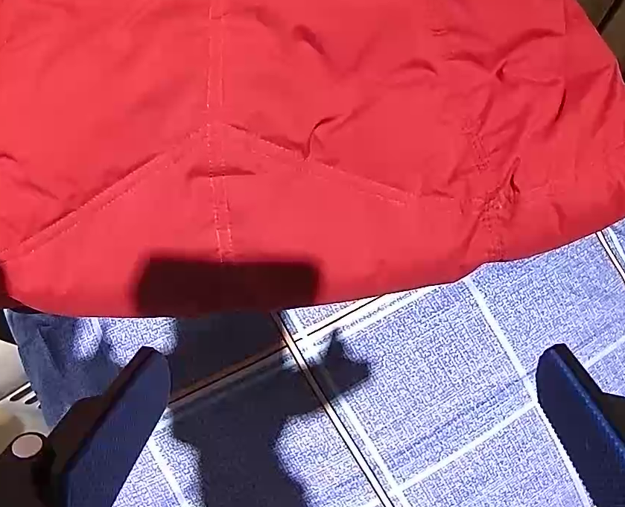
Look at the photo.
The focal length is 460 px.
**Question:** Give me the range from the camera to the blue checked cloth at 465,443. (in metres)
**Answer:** It's roughly 0.355 m from the lens.

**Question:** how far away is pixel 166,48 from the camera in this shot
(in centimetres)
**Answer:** About 20.8 cm.

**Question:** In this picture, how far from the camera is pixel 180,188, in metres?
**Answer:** 0.214 m or so.

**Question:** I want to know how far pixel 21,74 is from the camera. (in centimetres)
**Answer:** 19.5 cm from the camera.

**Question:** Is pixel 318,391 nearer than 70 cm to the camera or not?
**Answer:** Yes

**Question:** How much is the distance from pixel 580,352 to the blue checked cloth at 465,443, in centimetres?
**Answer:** 14.2 cm or so.

